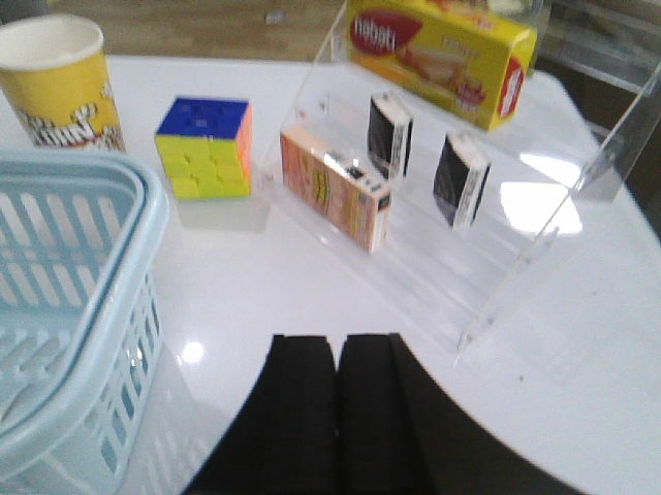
[request] Tell me the distance between the camera and pixel (244, 101).
(A) 602 millimetres (B) 1250 millimetres (C) 290 millimetres (D) 140 millimetres
[reply] A
[request] How far away from the viewer does pixel (510, 453) sit?
(A) 409 millimetres (B) 234 millimetres (C) 76 millimetres (D) 134 millimetres
[reply] C
[request] Let me know the depth of pixel (84, 274).
(A) 432 millimetres (B) 220 millimetres
[reply] A
